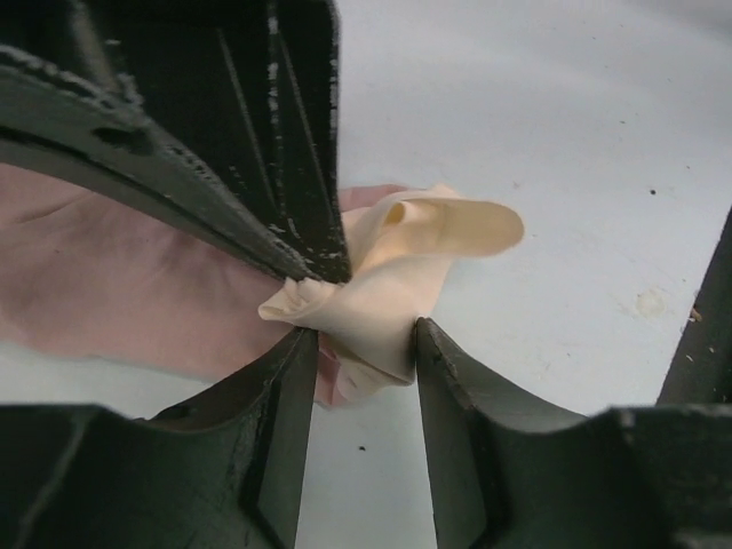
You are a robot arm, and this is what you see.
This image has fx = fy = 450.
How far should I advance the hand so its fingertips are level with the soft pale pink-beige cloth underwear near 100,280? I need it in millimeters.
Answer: 30 millimeters along the approach axis.
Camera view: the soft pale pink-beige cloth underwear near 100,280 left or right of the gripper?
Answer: Left, that's it.
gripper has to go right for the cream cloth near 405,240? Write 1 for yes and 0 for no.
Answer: 1
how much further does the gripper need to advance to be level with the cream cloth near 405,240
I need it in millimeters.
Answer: Estimated 20 millimeters.
